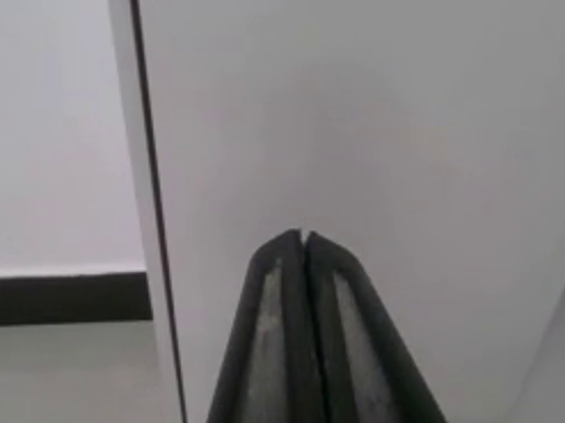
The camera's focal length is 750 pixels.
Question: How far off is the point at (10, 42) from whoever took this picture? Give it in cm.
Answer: Approx. 50.0 centimetres

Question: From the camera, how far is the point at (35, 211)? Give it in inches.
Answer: Approx. 23.0 inches

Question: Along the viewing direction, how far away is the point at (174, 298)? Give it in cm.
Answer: Approx. 34.9 centimetres

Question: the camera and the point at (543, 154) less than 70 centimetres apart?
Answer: Yes

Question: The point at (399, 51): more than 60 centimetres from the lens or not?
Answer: No

